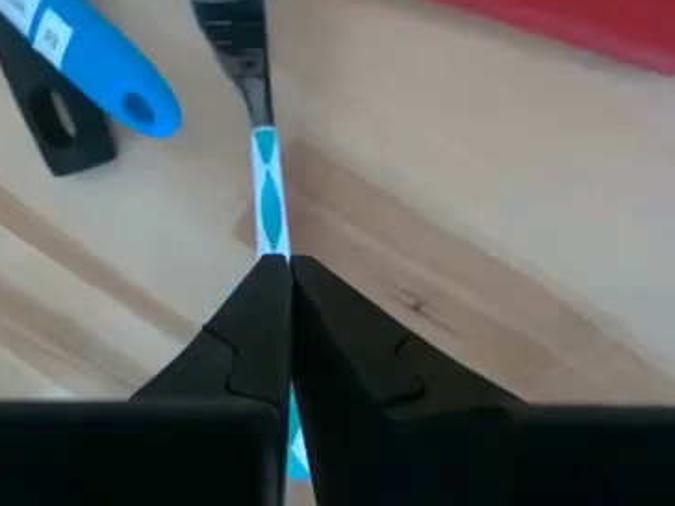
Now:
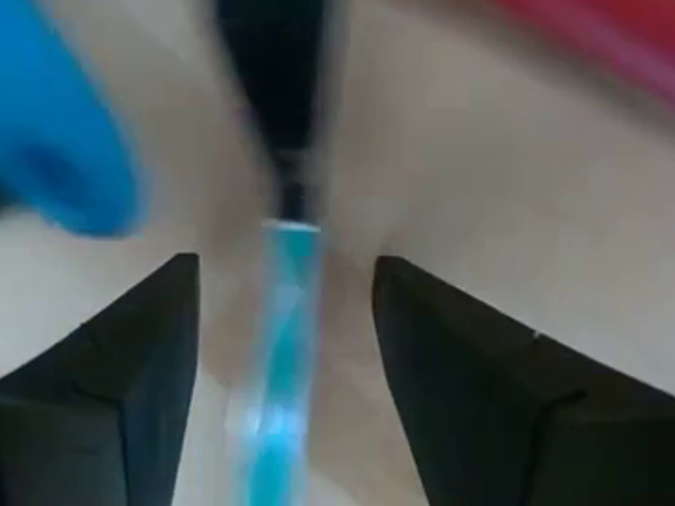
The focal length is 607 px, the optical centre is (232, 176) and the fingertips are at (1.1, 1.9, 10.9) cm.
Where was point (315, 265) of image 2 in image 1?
[274, 149]
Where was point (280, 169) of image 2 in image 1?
[245, 96]
